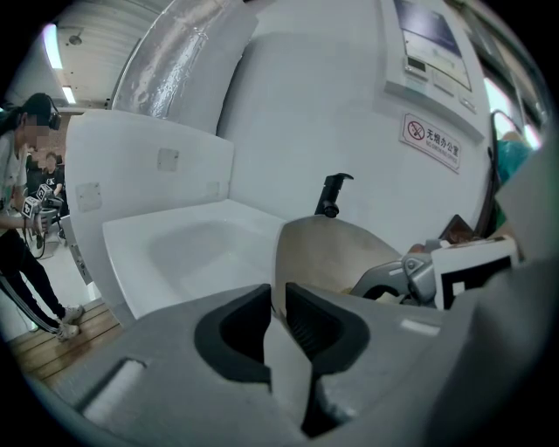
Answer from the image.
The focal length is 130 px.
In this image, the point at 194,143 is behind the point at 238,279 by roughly 10.1 centimetres.
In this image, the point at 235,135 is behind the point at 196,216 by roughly 15.0 centimetres.
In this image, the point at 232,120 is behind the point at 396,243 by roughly 11.4 centimetres.
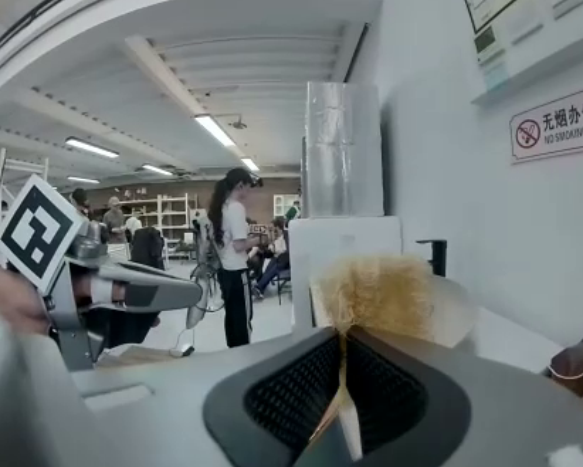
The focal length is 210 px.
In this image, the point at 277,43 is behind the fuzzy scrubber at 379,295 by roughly 153.2 centimetres.
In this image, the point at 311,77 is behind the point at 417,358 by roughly 209.2 centimetres.
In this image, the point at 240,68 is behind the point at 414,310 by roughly 194.4 centimetres.
